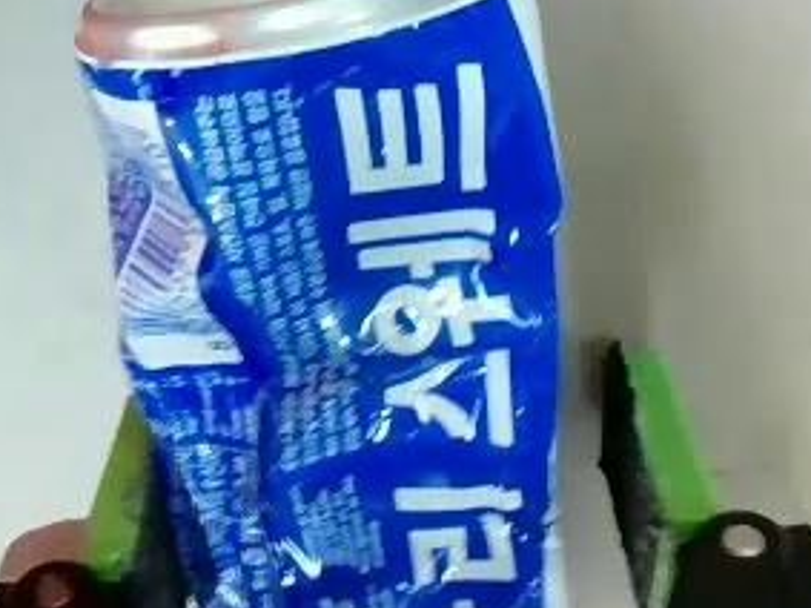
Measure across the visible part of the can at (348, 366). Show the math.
Actual span ~ 4.6 cm
Endpoints: (137, 396), (557, 338)
Span in the image = sqrt((557 - 137)**2 + (396 - 338)**2) = 424 px
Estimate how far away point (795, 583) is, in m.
0.10
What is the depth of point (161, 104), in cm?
9.8
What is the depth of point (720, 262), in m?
0.14
